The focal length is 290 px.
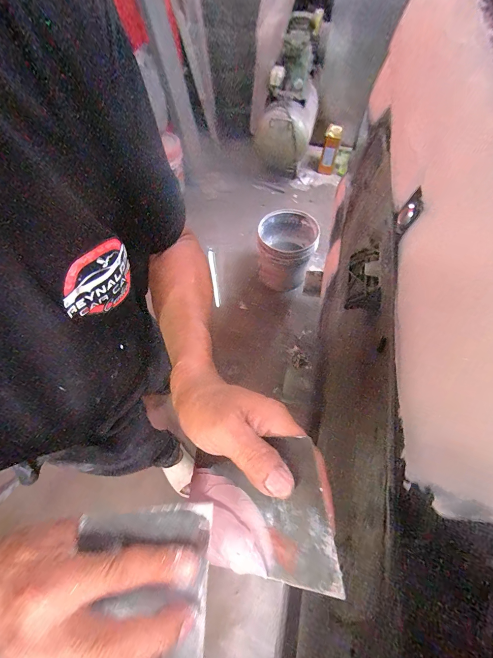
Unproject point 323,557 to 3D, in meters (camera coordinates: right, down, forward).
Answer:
(0.047, 0.140, 0.177)

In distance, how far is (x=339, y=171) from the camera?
81.11 inches

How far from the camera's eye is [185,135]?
1.908m

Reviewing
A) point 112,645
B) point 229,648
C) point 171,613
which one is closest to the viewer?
point 112,645

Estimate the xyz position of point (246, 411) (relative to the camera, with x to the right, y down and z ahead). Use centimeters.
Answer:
(0.0, 6.0, 21.2)

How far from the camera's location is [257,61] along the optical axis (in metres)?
1.510

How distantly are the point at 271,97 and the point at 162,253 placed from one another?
169.8cm

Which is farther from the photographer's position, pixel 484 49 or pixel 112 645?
pixel 484 49

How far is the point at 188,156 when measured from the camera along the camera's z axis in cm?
196.3

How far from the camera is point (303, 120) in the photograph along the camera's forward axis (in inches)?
64.63

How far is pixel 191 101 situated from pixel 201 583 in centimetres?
227.3

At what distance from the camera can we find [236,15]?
145.2 cm

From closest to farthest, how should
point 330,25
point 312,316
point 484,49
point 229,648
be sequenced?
1. point 484,49
2. point 229,648
3. point 312,316
4. point 330,25

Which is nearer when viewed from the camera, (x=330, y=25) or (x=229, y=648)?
(x=229, y=648)

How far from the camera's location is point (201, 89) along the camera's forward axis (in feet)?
5.845

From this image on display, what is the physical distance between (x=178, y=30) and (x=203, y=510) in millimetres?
2263

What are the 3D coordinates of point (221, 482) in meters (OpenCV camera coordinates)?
(-0.019, 0.120, 0.225)

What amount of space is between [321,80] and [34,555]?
243.8 centimetres

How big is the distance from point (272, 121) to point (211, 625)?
2259 millimetres

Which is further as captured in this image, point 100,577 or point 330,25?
point 330,25

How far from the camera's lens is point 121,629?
0.160 m

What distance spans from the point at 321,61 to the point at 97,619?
2459 mm

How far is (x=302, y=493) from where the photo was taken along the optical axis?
194 mm
